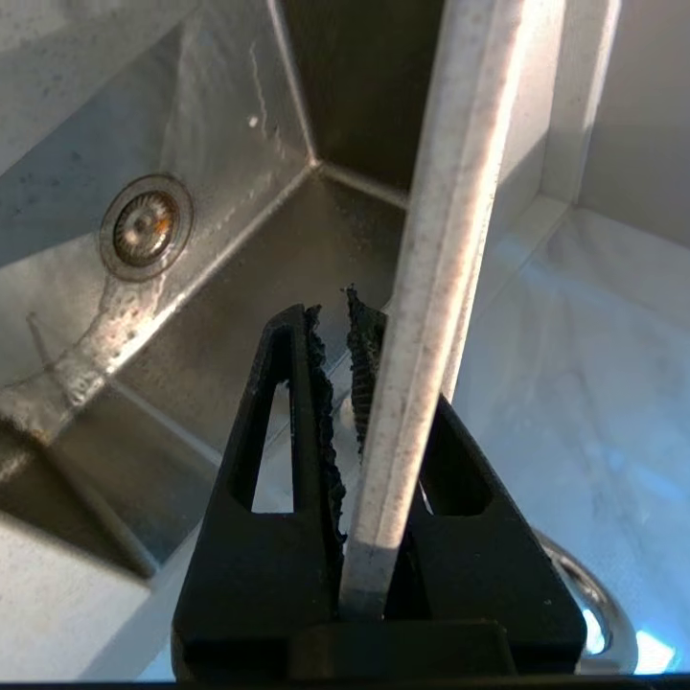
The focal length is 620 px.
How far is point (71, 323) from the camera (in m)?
0.621
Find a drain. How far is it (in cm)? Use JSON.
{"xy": [148, 218], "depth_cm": 63.3}
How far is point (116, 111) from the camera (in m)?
0.543
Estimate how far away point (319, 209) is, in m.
0.745
